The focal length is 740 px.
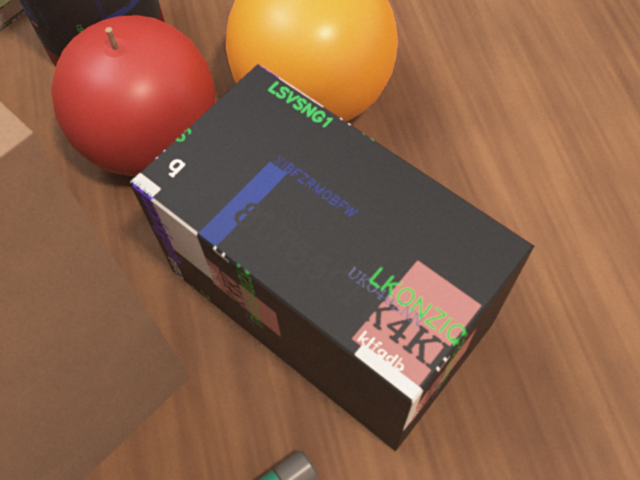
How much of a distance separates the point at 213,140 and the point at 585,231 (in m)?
0.17

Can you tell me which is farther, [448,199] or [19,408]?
[448,199]

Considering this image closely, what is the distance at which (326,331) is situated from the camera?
0.22 metres

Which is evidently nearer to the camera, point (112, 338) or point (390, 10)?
point (112, 338)

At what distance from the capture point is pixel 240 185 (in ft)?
0.81

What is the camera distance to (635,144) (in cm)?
34.0

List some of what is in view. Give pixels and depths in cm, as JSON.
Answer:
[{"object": "box", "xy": [330, 249], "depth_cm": 23.7}]

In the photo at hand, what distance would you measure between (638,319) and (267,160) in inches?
6.58

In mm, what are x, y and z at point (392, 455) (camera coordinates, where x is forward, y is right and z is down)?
(281, 27, 82)

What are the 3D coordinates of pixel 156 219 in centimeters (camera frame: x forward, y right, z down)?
(26.3, -5.8, -0.7)

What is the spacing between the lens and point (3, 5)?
37.2 centimetres

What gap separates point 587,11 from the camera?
14.81 inches

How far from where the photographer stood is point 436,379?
0.765 feet

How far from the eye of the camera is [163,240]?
28.2 centimetres

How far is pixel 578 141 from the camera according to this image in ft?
1.12

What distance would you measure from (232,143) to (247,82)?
0.03m

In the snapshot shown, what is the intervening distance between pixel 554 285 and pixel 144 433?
0.18m
